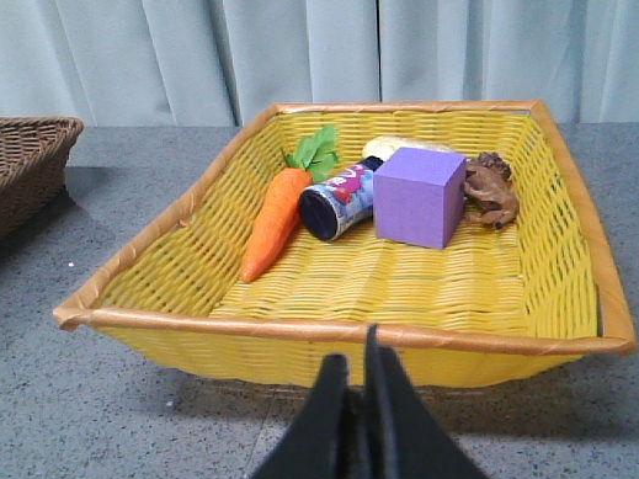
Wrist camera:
### Give an estimate of the distance between the small can at (335, 203) and the purple box at (417, 185).
0.069 meters.

### Measure the width of the purple box at (417, 185) from the image.
0.077 meters.

### What's the distance to the yellow basket at (507, 304) from the camera position?
0.415 meters.

### I need to know which of the purple box at (417, 185) and the toy carrot at (313, 159) is farther from the camera.
The toy carrot.

